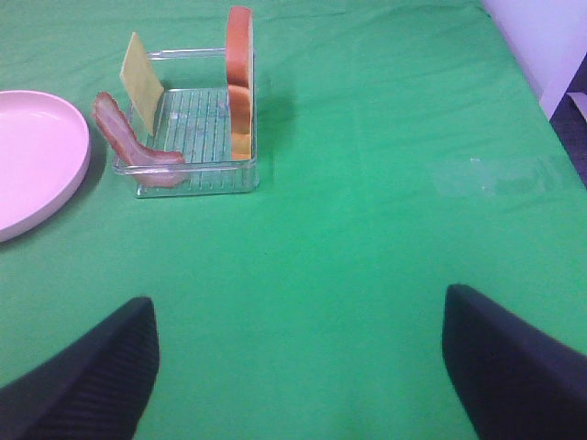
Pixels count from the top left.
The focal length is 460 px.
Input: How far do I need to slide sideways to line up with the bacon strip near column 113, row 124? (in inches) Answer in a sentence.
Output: Seen from the wrist camera, the bacon strip near column 113, row 124 is offset from the fingertips by 6.3 inches to the left.
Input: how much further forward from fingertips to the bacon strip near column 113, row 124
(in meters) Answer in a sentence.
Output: In the pointing direction, the distance still to close between the jaws and the bacon strip near column 113, row 124 is 0.325 meters.
